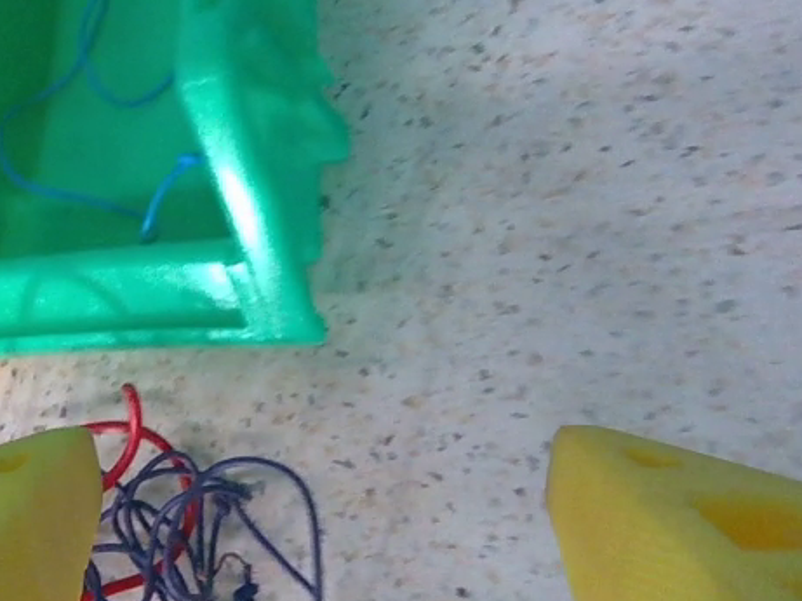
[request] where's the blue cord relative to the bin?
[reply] The blue cord is lying inside the bin.
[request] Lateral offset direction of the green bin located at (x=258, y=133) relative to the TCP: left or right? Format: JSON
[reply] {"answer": "left"}
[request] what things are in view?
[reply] green bin, blue, red and dark cords, yellow gripper fingers
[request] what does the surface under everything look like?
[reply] It's a pale, off-white surface with dark and tan speckles.
